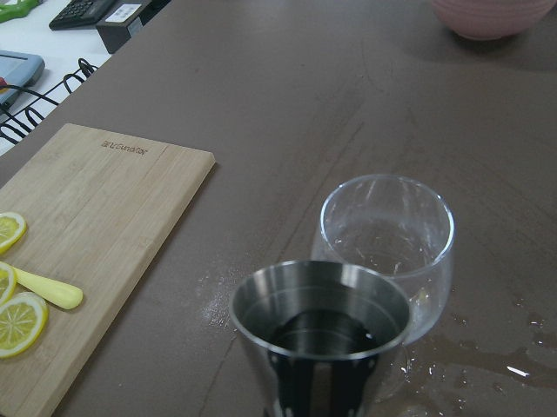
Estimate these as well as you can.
how far is it the point at [17, 294] to the point at [179, 386]
Answer in inches. Leave out the unit.

7.6

Can you measure the point at [381, 73] to the point at [503, 149] (inches)? Leave out the unit.

8.1

How far from the camera would you say the point at [386, 402] is (inches)? Leave out the unit.

12.6

From the camera, how far is the point at [503, 149] (inches)? Leave out the unit.

18.5

How far off is the point at [137, 370] from whoever took this picture (inches)? Leave out the unit.

14.2

How much distance separates the camera from the point at [348, 115] (inches)? Leave out the unit.

21.2

